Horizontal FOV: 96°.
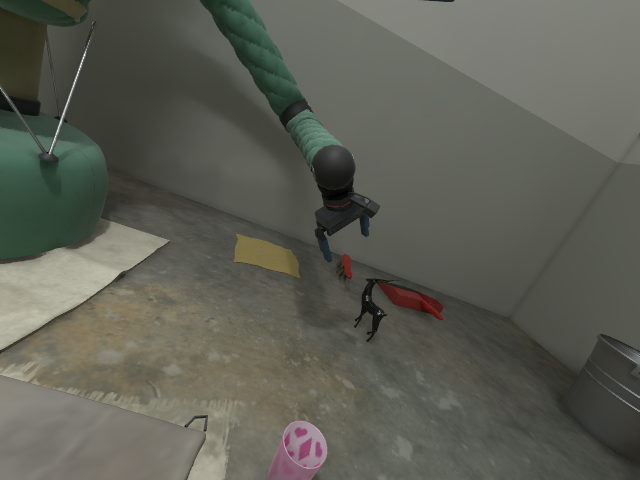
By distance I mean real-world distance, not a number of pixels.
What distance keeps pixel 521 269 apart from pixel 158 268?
1740 millimetres

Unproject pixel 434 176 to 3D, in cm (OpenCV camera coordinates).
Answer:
(54.1, -30.0, 137.1)

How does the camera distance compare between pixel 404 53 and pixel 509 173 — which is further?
pixel 509 173

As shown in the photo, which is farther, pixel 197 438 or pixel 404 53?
pixel 404 53

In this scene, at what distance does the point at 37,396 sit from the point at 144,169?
124.3cm

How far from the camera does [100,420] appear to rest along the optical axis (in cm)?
21.3

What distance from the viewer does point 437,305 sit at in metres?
1.220

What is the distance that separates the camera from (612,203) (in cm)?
139.2

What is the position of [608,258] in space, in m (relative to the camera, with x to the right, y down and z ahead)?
(1.319, 0.085, 1.328)

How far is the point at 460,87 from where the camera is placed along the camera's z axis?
4.100ft

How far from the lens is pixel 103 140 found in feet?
3.918

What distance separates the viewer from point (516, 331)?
151.1 cm

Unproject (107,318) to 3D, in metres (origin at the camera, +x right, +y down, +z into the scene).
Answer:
(-0.391, 0.144, 0.534)

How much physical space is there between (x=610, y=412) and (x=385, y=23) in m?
1.501

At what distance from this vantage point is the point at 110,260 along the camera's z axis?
0.681m

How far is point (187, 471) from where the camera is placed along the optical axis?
0.680 feet

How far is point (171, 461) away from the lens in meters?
0.208

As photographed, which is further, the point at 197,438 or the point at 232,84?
the point at 232,84

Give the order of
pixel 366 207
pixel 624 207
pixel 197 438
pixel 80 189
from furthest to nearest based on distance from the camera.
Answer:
pixel 624 207
pixel 80 189
pixel 366 207
pixel 197 438

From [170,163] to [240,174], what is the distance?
0.295 metres

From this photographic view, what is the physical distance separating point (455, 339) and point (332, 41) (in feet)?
4.106

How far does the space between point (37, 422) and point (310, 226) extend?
4.019 ft

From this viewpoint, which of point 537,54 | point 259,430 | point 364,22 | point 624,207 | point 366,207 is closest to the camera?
point 259,430
